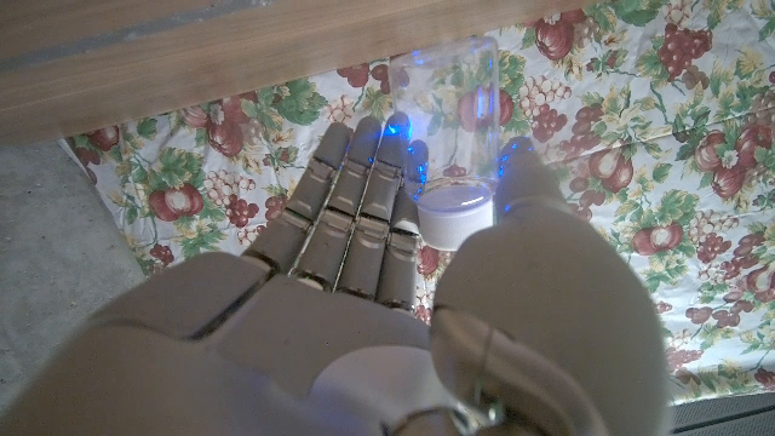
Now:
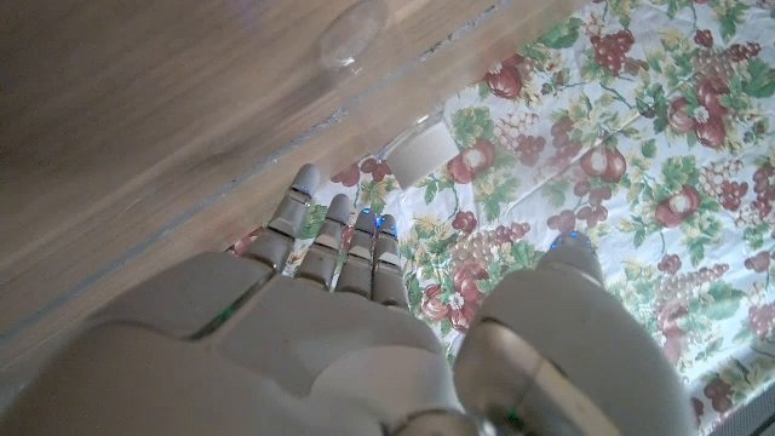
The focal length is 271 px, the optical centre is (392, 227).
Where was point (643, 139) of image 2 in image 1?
[661, 161]
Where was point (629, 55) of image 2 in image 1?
[695, 62]
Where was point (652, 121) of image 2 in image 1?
[679, 146]
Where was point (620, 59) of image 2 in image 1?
[684, 64]
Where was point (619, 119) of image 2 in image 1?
[649, 130]
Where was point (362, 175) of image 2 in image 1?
[371, 79]
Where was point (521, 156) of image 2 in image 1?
[535, 127]
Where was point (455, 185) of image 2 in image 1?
[459, 129]
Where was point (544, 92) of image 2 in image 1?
[589, 68]
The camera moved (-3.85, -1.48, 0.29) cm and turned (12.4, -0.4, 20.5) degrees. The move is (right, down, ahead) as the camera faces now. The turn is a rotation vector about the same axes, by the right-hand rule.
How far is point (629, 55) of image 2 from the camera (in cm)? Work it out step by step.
In image 1: (695, 62)
Lens distortion: small, but non-square pixels can throw off triangulation
Depth ≈ 51.9 cm
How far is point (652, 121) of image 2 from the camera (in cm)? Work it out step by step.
In image 1: (679, 146)
Lens distortion: small, but non-square pixels can throw off triangulation
Depth ≈ 52.0 cm
